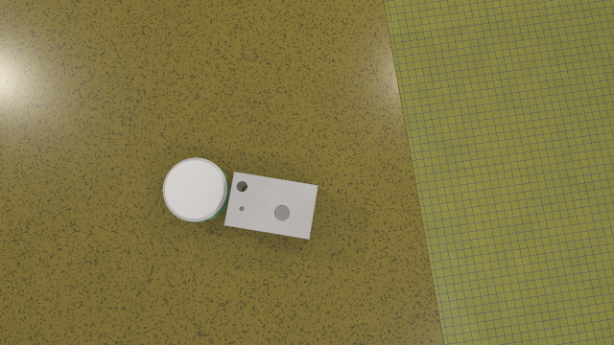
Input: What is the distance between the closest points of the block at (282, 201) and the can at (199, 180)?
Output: Around 0.7 centimeters
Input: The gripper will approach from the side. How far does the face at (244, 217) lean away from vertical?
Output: Around 90 degrees
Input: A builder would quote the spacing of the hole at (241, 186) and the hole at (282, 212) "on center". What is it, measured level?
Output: Around 6.2 centimeters
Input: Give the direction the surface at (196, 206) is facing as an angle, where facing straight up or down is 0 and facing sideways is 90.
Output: Around 0 degrees
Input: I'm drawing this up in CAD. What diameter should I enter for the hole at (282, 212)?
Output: Around 2.0 centimeters
